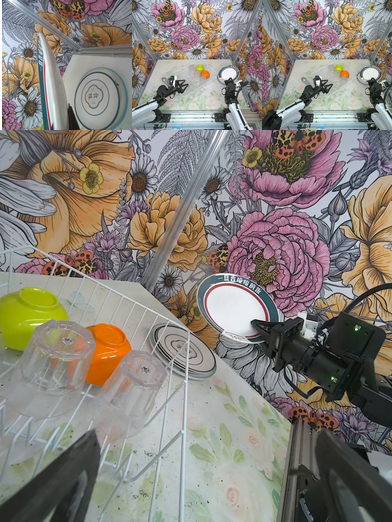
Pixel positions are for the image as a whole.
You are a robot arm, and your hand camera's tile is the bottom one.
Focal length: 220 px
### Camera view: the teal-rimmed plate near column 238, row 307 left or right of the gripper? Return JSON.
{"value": "right"}

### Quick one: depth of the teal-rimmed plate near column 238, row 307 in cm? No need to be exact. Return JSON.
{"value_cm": 52}

